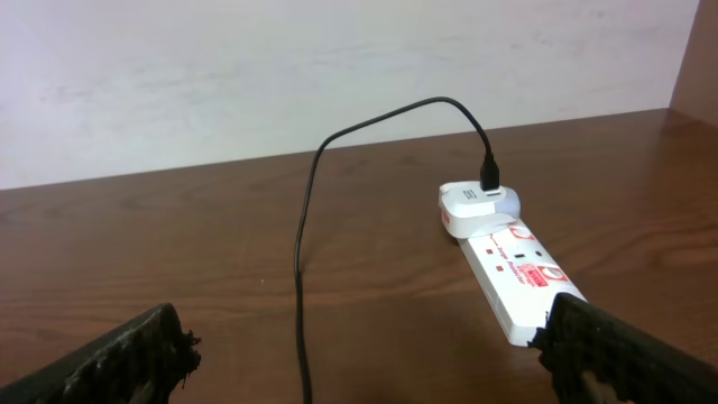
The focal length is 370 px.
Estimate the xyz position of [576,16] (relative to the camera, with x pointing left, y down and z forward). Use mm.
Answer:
(-335, -280, 548)

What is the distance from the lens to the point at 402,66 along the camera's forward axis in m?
0.570

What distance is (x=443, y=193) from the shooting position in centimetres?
36.8

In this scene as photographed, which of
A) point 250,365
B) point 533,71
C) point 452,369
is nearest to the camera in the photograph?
point 452,369

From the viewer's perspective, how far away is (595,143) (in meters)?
0.553

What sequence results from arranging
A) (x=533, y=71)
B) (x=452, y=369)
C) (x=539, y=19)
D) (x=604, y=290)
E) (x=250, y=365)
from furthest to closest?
(x=533, y=71) > (x=539, y=19) > (x=604, y=290) > (x=250, y=365) > (x=452, y=369)

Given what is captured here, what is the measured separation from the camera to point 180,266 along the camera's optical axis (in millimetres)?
397

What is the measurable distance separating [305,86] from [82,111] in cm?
35.6

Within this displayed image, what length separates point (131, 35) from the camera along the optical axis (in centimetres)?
52.2

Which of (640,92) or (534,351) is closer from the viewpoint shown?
(534,351)

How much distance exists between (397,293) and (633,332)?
267 millimetres

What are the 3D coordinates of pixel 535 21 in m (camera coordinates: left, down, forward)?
(-0.273, -0.271, 0.548)

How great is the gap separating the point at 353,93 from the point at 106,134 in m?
0.411

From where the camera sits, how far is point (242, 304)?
0.340 m

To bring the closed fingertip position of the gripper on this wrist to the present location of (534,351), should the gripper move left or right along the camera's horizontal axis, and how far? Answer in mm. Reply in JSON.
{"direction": "right", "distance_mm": 133}

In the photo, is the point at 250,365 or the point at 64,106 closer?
the point at 250,365

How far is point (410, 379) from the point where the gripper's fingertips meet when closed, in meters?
0.195

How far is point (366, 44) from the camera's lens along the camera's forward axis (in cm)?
54.9

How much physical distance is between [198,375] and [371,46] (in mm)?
481

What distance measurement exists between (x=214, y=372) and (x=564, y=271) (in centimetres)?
31.6

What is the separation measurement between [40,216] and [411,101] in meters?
0.591

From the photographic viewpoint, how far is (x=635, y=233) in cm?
36.8

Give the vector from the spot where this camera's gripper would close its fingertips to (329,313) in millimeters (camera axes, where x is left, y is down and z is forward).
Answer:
(23, 65, 225)

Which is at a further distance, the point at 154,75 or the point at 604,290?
the point at 154,75

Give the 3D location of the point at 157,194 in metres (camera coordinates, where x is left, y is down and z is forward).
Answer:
(0.302, -0.008, 0.553)

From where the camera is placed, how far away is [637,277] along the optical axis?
12.55 inches

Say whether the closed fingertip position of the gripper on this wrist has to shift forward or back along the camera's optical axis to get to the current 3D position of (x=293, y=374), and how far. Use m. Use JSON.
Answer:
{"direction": "forward", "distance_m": 0.179}
